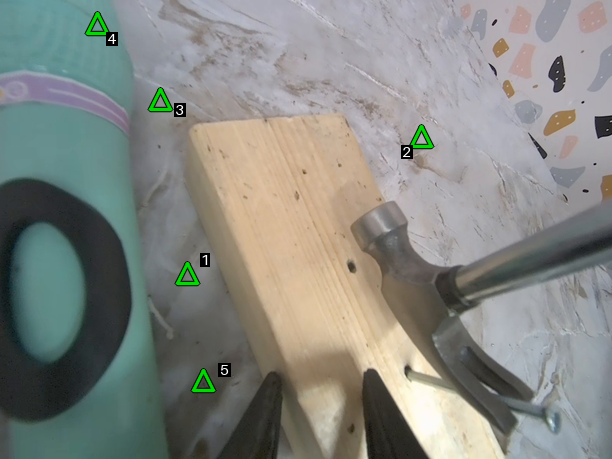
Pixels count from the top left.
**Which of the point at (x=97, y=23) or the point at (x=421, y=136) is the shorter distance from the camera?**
the point at (x=97, y=23)

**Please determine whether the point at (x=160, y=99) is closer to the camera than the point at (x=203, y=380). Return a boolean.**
false

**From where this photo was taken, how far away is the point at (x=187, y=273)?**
4.6 inches

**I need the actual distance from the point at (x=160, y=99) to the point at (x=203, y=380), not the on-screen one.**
5.1 inches

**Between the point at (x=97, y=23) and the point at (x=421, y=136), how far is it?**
8.9 inches

